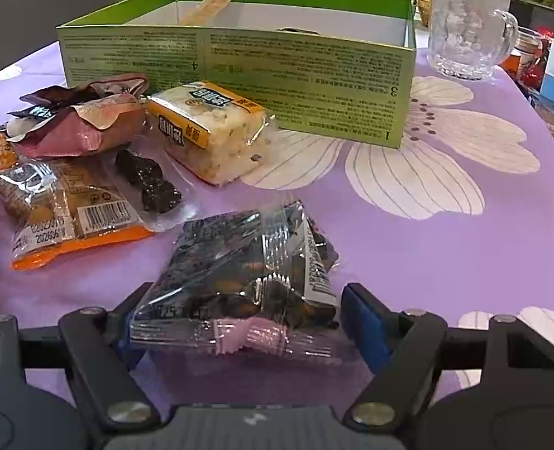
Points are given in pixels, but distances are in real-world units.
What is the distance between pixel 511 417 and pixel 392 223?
15.5 cm

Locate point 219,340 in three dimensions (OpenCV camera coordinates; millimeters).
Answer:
(-15, 32, 111)

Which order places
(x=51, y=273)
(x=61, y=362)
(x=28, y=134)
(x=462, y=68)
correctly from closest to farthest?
(x=61, y=362) → (x=51, y=273) → (x=28, y=134) → (x=462, y=68)

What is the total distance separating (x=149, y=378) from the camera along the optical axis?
0.136 metres

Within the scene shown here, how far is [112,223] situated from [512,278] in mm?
192

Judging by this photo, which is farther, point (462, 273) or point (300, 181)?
point (300, 181)

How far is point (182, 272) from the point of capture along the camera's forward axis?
126 millimetres

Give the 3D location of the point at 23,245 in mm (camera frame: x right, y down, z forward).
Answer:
(-115, 12, 164)

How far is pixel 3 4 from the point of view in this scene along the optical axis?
60.8 cm

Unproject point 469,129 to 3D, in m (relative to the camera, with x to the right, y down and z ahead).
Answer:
(0.148, -0.070, 0.288)

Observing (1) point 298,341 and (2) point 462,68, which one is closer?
(1) point 298,341

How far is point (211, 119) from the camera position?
211 millimetres

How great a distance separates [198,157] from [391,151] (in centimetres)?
12.4

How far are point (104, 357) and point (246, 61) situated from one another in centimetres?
22.4

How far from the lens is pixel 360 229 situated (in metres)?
0.200

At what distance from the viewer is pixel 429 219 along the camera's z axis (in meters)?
0.207

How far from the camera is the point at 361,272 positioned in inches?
7.01

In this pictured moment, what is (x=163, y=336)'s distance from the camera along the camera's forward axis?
110 millimetres

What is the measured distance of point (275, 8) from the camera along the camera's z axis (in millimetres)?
409

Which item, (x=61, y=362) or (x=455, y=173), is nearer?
(x=61, y=362)

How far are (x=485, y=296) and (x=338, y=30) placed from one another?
1.112ft

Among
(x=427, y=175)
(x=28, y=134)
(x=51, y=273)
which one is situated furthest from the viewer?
(x=427, y=175)

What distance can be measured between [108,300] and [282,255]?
81 millimetres
